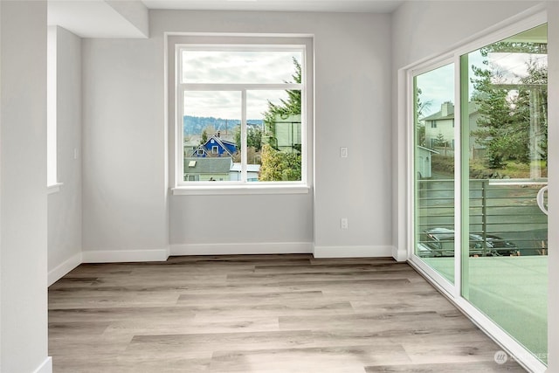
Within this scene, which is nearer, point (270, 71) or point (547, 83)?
point (547, 83)

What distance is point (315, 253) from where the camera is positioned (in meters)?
4.61

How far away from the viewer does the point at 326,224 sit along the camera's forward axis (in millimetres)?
4621

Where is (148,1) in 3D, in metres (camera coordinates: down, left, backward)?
(-1.78, 1.26, -4.12)

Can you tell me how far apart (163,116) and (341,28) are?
2.09 m

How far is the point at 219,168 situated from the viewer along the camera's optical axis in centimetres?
484

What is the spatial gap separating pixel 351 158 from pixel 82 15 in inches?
112

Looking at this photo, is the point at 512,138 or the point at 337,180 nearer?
the point at 512,138

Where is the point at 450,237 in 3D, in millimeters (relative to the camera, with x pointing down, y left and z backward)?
(410, -1383, -3467)

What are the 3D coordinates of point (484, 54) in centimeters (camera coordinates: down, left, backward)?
(-87, -136, -284)

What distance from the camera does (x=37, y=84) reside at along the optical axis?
6.66ft

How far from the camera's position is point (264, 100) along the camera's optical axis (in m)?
4.83

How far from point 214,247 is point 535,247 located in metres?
3.23

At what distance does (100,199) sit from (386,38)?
3453mm

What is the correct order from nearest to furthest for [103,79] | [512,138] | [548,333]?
[548,333] → [512,138] → [103,79]

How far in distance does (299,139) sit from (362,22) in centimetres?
140

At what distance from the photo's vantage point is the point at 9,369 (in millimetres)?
1828

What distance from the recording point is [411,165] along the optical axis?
431cm

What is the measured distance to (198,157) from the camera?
4.81 m

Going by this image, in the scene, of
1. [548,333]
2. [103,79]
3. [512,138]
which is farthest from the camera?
[103,79]

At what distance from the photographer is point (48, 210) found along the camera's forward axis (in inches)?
147

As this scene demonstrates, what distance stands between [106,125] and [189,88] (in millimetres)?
963

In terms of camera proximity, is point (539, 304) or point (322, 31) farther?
point (322, 31)
